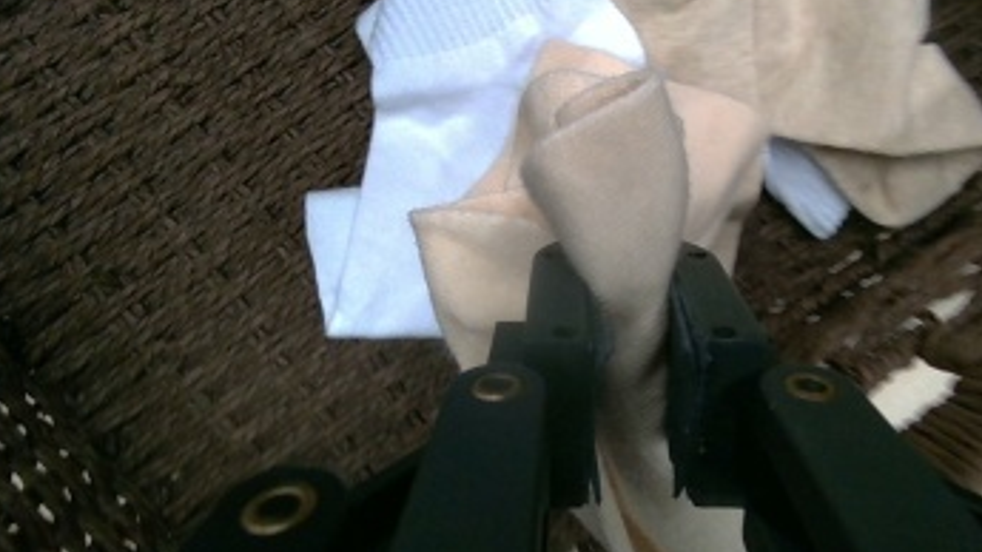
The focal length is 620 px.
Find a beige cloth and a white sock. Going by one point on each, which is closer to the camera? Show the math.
Beige cloth: pixel (624, 174), depth ≈ 9.6 cm
White sock: pixel (801, 186), depth ≈ 22.2 cm
Compare the depths: 9.6 < 22.2
Closer: beige cloth
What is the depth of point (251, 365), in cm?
20.8
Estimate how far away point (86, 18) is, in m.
0.194
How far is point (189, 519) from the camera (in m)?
0.207
